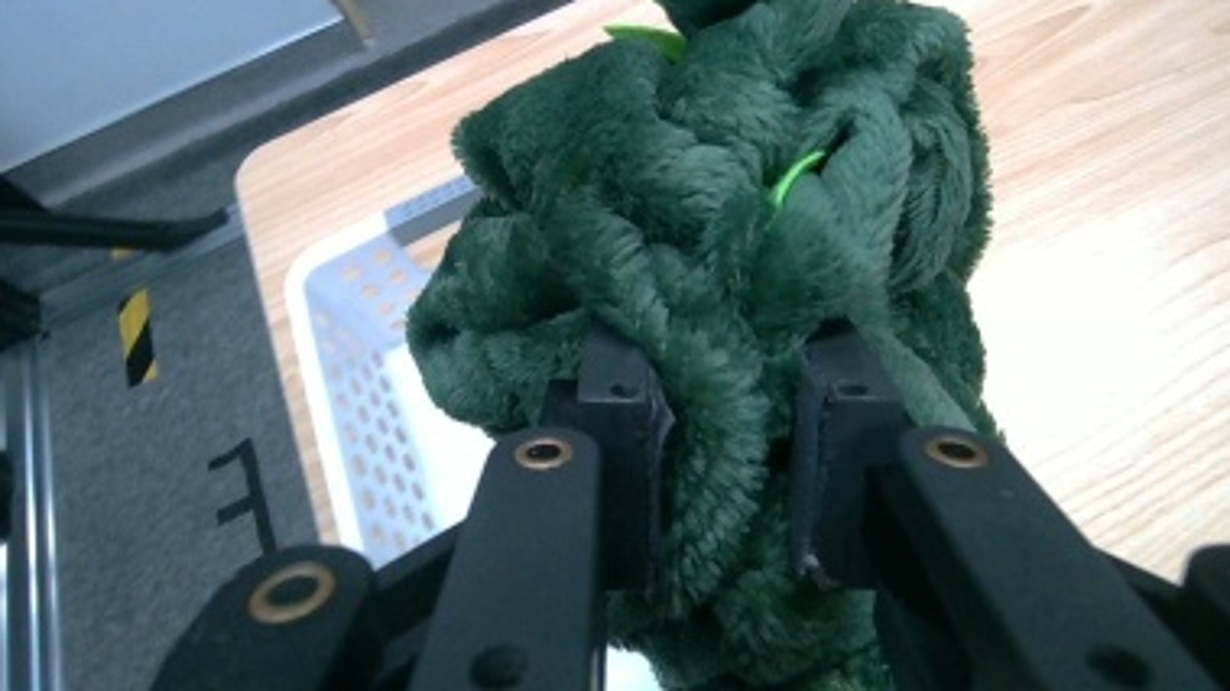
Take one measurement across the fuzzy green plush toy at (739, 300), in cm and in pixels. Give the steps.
Actual span ≈ 10.1 cm
Endpoints: (420, 300), (965, 300)
Span in pixels = 965 − 420 = 545 px
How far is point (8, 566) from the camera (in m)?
0.989
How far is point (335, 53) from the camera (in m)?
1.354
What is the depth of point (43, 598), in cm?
96.0
